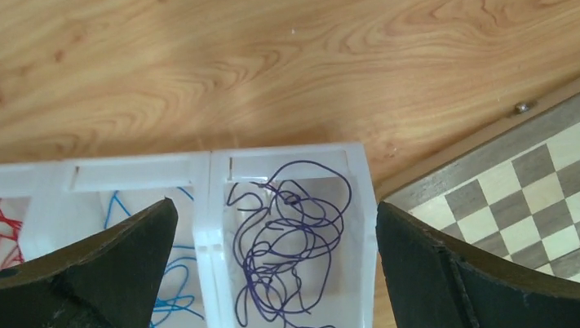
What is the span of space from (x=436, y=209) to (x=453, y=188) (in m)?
0.02

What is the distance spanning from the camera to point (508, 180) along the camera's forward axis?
309mm

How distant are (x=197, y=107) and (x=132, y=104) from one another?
5.5 centimetres

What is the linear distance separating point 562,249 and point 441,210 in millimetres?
130

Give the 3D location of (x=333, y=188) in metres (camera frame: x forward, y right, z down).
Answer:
(0.328, 0.039, 0.023)

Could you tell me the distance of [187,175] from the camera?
27.2cm

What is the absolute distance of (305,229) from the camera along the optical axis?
13.24 inches

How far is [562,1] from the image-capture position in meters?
0.29

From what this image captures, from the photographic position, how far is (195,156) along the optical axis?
0.28m

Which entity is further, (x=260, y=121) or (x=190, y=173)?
(x=260, y=121)

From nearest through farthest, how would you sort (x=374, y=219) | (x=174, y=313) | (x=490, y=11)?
(x=374, y=219)
(x=490, y=11)
(x=174, y=313)

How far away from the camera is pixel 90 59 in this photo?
27.7 cm

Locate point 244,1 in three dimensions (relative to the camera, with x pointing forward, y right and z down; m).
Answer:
(0.271, -0.036, -0.125)

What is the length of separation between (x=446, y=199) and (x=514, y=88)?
111 millimetres

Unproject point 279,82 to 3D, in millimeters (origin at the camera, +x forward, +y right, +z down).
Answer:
(293, -9, -67)

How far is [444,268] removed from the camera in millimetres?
91

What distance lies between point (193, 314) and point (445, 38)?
35.0 cm

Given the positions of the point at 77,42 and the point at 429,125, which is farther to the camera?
the point at 429,125

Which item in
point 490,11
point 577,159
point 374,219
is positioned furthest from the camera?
point 577,159

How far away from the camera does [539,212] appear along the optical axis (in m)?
0.32

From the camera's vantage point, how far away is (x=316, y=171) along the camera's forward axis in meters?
0.28

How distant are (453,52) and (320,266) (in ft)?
0.74

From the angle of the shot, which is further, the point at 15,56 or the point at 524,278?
the point at 15,56
